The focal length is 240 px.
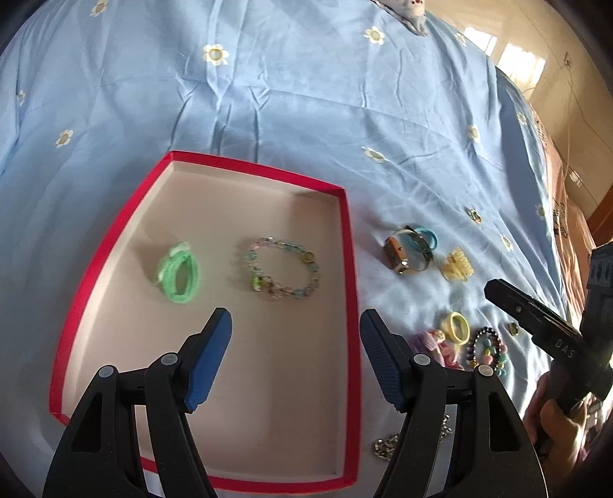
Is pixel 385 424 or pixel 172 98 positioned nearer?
pixel 385 424

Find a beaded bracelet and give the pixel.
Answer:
[284, 269]

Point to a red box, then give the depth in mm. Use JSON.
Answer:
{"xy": [347, 246], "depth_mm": 219}

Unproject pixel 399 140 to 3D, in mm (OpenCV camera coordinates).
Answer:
(196, -212, 381)

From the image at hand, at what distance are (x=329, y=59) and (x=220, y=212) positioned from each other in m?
0.363

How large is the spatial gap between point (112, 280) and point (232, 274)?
10.8 cm

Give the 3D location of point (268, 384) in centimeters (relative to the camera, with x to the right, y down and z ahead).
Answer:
(-1.9, 9.3, 14.8)

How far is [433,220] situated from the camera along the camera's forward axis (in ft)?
0.926

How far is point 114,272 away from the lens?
158mm

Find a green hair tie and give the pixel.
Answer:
[177, 274]

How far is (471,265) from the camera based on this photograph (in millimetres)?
259

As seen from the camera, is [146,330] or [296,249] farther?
[296,249]

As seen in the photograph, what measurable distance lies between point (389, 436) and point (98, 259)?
10.54 inches

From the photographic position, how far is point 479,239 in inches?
11.54

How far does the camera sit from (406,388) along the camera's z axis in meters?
0.061

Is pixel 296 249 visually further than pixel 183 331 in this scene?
Yes

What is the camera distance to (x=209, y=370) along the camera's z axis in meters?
0.076

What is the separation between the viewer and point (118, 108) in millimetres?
266

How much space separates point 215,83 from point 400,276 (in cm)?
39.2

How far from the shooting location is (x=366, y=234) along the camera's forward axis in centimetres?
25.9
